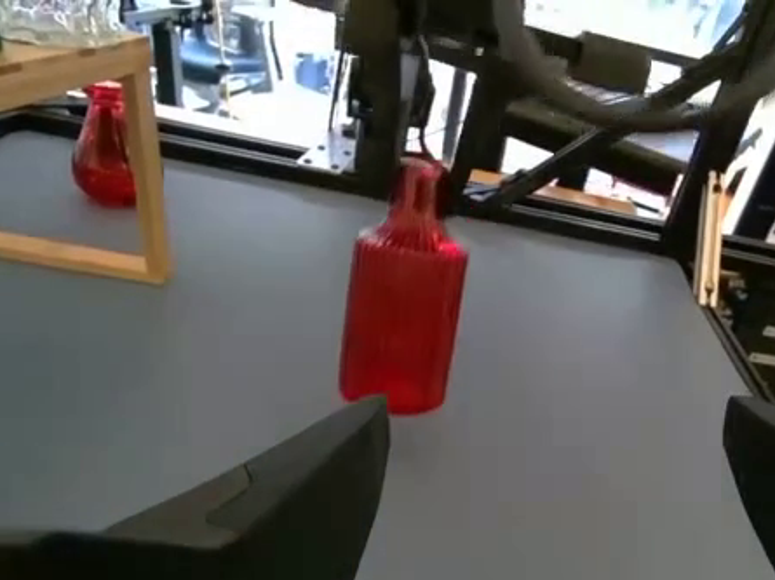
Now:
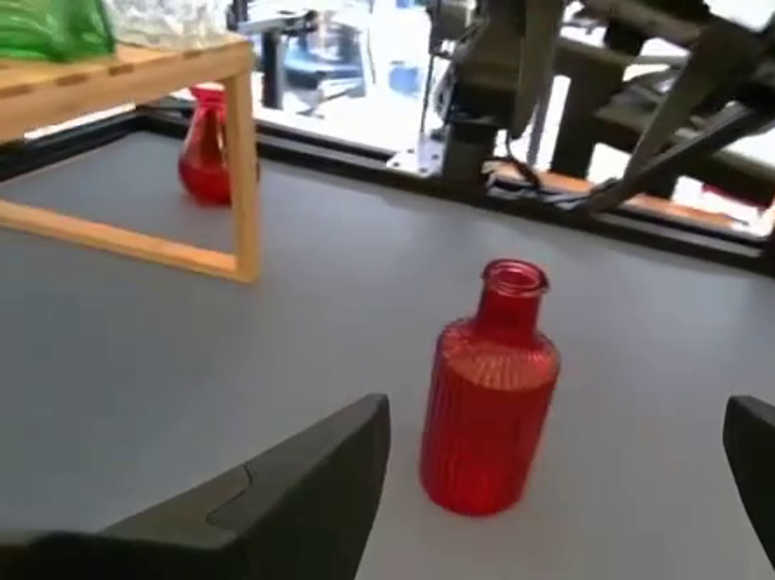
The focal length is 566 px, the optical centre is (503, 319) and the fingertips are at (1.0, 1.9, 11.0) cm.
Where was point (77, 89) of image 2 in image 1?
out of view
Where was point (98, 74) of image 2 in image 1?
out of view
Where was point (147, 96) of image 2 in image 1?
[37, 95]
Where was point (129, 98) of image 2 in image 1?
[18, 98]
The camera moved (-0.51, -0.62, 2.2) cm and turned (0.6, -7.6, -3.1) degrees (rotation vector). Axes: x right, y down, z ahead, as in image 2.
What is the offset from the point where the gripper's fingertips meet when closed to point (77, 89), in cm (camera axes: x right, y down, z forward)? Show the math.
Same point in image 1: out of view, so can't triangulate
Depth by eye ~ 22.6 cm
Right of the camera ~ -17.3 cm
Down from the camera ~ -9.3 cm
From the fingertips = (right, down, depth) - fingertips = (-17.3, -9.3, 22.6) - (1.0, 1.9, 11.0) = (-18.3, -11.2, 11.6) cm
Would closing now pinch that exact spot? no
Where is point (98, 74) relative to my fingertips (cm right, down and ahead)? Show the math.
Same point in image 1: out of view, so can't triangulate
Depth by eye ~ 23.4 cm
Right of the camera ~ -17.0 cm
Down from the camera ~ -10.3 cm
From the fingertips = (right, down, depth) - fingertips = (-17.0, -10.3, 23.4) - (1.0, 1.9, 11.0) = (-18.0, -12.2, 12.4) cm
Would closing now pinch that exact spot? no
